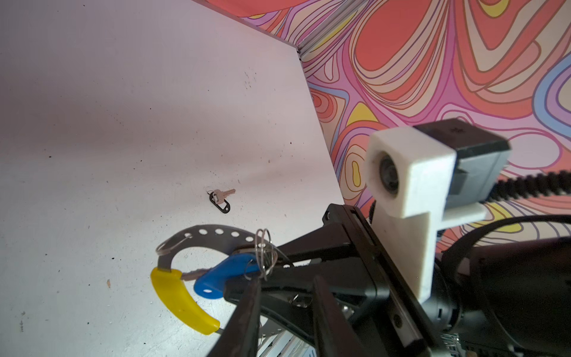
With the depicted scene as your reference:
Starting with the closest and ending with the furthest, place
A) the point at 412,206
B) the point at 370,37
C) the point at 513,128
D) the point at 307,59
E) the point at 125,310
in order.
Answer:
the point at 412,206 < the point at 125,310 < the point at 513,128 < the point at 370,37 < the point at 307,59

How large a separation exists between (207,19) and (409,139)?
0.580 m

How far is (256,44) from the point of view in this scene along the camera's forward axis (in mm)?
600

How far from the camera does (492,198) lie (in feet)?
0.335

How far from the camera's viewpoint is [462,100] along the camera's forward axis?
550 mm

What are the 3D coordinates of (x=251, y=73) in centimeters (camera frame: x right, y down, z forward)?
(-10.0, -26.4, 55.3)

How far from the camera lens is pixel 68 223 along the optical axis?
0.804 ft

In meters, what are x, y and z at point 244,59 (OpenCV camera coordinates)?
(-0.118, -0.296, 0.547)

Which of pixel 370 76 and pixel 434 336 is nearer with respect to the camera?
pixel 434 336

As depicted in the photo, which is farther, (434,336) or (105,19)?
(105,19)

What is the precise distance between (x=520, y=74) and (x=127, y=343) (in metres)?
0.903

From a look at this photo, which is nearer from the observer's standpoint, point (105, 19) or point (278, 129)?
point (105, 19)

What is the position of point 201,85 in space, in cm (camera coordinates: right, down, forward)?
(-18.4, -18.2, 43.0)

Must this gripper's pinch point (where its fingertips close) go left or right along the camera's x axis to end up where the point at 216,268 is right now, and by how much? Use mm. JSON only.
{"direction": "left", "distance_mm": 40}

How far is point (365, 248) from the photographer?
0.129m

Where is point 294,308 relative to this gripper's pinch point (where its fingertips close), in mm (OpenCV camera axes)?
(6, 30, 36)

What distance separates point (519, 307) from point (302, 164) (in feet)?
1.713

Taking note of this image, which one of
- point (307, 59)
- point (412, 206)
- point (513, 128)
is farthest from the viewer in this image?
point (307, 59)

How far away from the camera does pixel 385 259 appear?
0.416 ft

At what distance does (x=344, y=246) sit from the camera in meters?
0.128

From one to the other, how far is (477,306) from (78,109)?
481 millimetres

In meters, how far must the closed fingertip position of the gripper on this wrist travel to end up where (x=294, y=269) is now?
0.021

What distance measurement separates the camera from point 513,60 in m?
0.481

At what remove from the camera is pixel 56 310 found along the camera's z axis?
224mm

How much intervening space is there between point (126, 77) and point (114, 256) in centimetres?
26.3

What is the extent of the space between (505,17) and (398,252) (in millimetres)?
705

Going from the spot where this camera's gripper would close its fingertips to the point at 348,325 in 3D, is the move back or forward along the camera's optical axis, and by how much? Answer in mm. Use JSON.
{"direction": "back", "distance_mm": 28}
